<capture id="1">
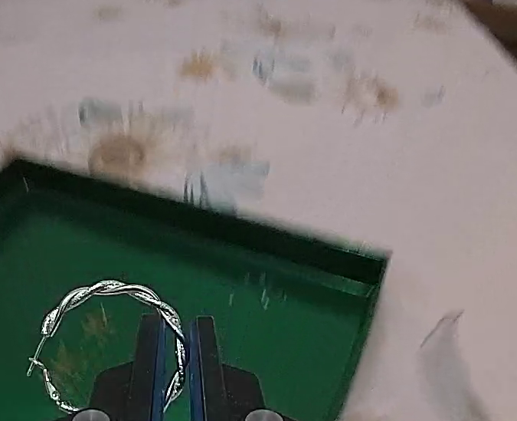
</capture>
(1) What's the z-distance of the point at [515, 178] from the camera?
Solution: I'd estimate 37.7 centimeters.
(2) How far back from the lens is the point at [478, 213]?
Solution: It's 34.1 centimeters away.
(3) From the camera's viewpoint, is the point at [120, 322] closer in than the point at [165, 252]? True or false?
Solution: true
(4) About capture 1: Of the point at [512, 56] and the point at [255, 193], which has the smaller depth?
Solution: Closer: the point at [255, 193]
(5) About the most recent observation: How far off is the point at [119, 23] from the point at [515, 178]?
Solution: Around 60.4 centimeters.
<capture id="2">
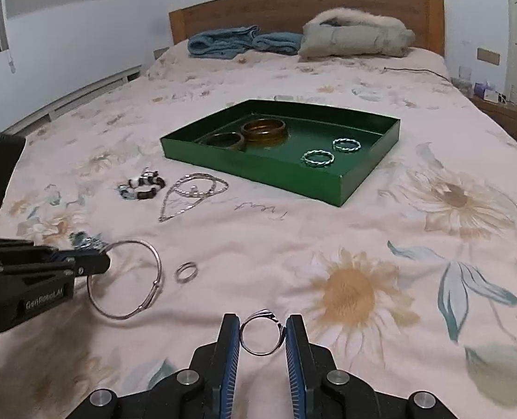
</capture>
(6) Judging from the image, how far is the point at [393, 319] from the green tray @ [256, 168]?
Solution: That's roughly 21.7 centimeters.
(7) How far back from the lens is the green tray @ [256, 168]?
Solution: 32.0 centimeters, roughly.
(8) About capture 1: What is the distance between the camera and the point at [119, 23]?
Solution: Somewhere near 68.5 centimeters.
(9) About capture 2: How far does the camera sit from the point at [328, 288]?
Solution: Depth: 19.1 centimeters.
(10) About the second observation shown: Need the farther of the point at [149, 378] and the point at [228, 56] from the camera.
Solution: the point at [228, 56]
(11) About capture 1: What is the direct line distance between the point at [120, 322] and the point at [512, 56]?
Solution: That's roughly 143.1 centimeters.
